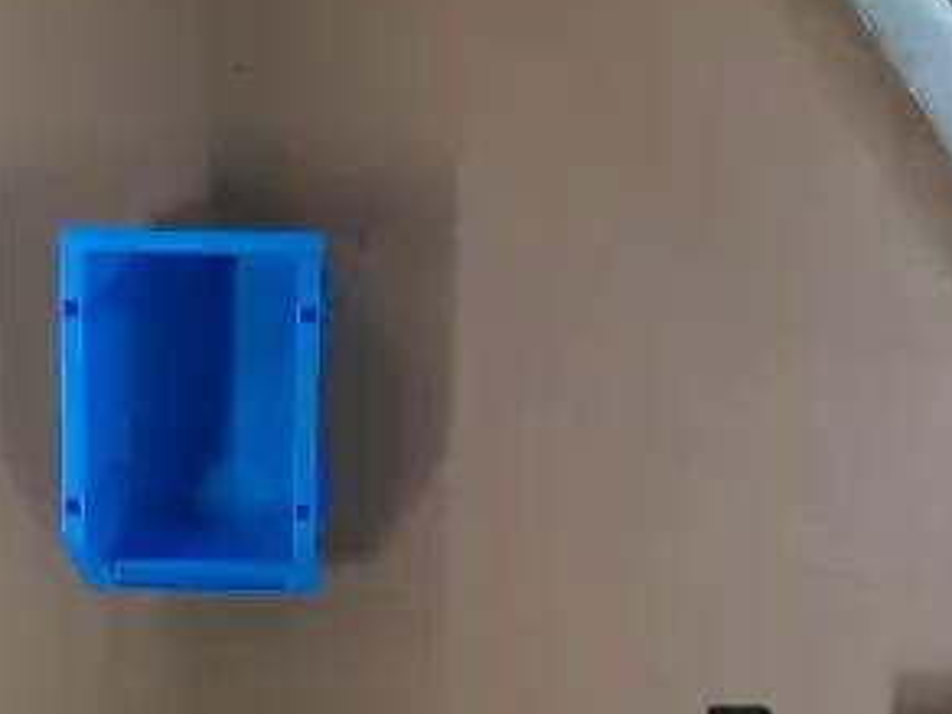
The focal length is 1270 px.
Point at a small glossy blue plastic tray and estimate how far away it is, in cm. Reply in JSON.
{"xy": [190, 327], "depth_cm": 61.7}
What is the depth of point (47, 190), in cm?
61.7
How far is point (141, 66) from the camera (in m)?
0.609
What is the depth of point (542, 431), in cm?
62.6
